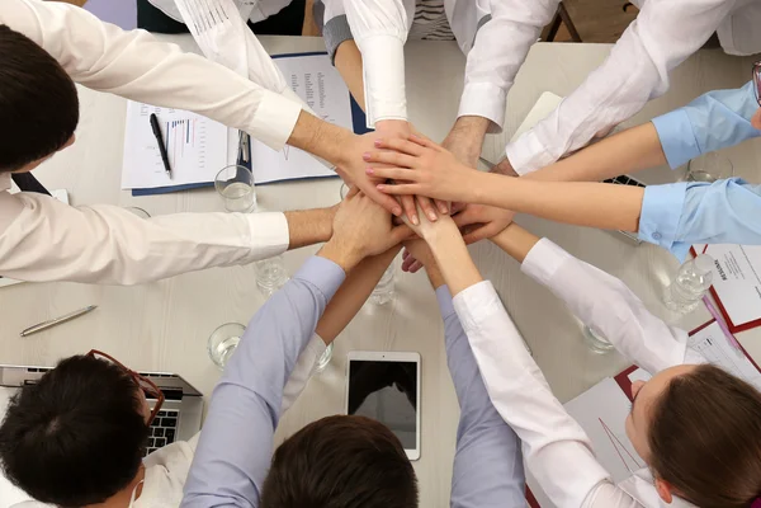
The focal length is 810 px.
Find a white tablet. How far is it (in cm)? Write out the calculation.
Pixel: (387, 393)
Edge pixels: (362, 351), (419, 457)
Size in pixels = √((419 − 362)² + (457 − 351)²) = 120 px
Physical size ≈ 20.3 cm
Depth = focal length × physical size / size in pixels = 810 × 20.3 / 120 = 137.0 cm
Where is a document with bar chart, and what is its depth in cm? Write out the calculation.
Pixel: (179, 142)
Edge pixels: (124, 149), (226, 147)
Size in pixels = √((226 − 124)² + (149 − 147)²) = 102 px
Physical size ≈ 19.0 cm
Depth = focal length × physical size / size in pixels = 810 × 19.0 / 102 = 150.9 cm
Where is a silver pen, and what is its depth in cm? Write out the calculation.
Pixel: (57, 320)
Edge pixels: (22, 334), (97, 305)
Size in pixels = √((97 − 22)² + (334 − 305)²) = 80 px
Physical size ≈ 13.8 cm
Depth = focal length × physical size / size in pixels = 810 × 13.8 / 80 = 139.7 cm
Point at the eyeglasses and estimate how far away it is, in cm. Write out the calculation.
Pixel: (137, 381)
Edge pixels: (93, 349), (161, 404)
Size in pixels = √((161 − 93)² + (404 − 349)²) = 87 px
Physical size ≈ 14.0 cm
Depth = focal length × physical size / size in pixels = 810 × 14.0 / 87 = 130.3 cm
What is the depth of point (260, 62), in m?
1.452
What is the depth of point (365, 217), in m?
1.384
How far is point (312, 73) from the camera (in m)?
1.595
